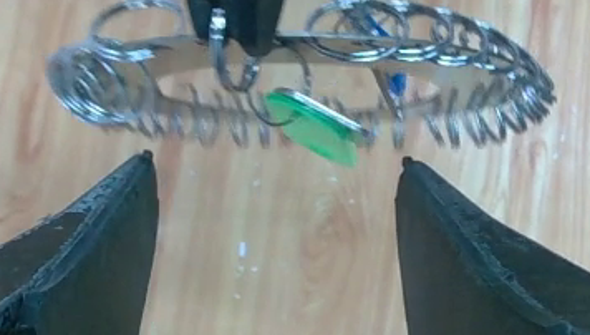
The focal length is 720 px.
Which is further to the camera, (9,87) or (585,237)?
(9,87)

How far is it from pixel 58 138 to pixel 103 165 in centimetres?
3.6

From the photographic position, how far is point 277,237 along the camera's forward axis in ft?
1.373

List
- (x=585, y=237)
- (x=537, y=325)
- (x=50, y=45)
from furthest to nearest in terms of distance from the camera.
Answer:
1. (x=50, y=45)
2. (x=585, y=237)
3. (x=537, y=325)

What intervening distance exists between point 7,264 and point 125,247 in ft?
0.088

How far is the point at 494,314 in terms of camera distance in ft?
0.279

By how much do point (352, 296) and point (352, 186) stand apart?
61 mm

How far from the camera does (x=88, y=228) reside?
0.103 metres

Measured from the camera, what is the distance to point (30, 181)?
0.448 metres

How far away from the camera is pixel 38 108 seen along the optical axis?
45.3 centimetres

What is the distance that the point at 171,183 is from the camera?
0.433 m

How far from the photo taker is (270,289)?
0.416 meters

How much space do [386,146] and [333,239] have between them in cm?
6.1

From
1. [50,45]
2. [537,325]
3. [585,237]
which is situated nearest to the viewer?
[537,325]

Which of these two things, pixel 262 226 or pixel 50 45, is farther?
pixel 50 45

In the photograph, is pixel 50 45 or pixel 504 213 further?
pixel 50 45

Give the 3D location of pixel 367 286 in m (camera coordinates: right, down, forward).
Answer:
(0.040, 0.065, 0.407)

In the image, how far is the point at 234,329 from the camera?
0.417m

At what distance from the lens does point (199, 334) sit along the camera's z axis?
420 millimetres

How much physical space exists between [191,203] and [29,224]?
0.105 m

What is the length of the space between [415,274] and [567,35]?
1.052 ft

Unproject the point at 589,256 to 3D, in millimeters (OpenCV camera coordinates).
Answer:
(156, 46, 390)

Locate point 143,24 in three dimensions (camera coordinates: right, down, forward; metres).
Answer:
(-0.097, -0.091, 0.448)
